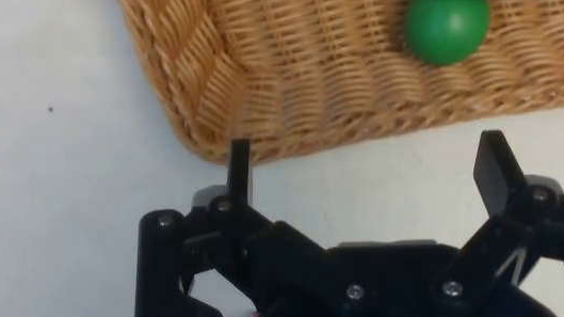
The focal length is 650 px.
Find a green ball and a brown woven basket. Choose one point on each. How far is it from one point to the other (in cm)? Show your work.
Green ball: at (447, 21), depth ≈ 32.7 cm
Brown woven basket: at (292, 63), depth ≈ 37.3 cm
Difference across the image ≈ 7.7 cm
Depth difference = 37.3 - 32.7 = 4.6 cm
Distance = √(difference across the image² + depth difference²) = √(7.7² + 4.6²) = 9.0 cm
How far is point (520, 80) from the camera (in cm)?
34.3
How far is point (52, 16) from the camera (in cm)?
37.5
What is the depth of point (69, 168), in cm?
42.7
